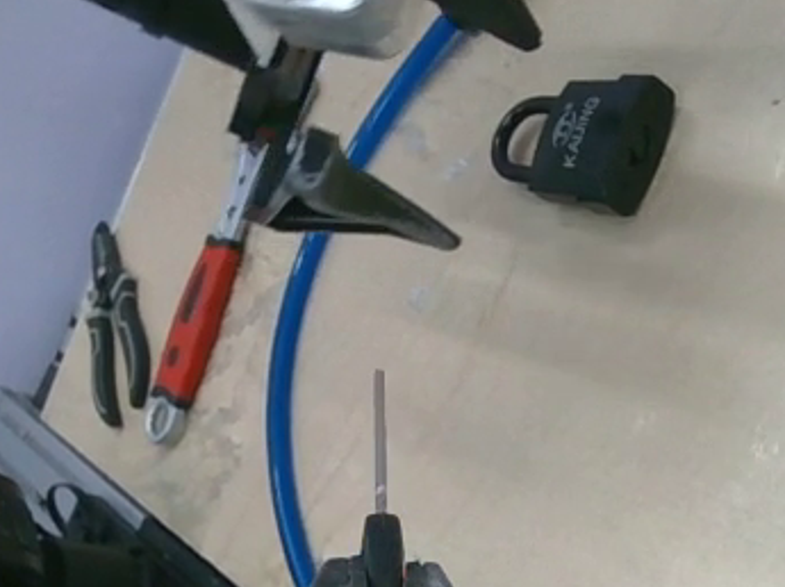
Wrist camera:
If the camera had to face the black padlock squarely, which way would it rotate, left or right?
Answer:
right
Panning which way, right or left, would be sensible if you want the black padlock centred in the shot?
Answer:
right
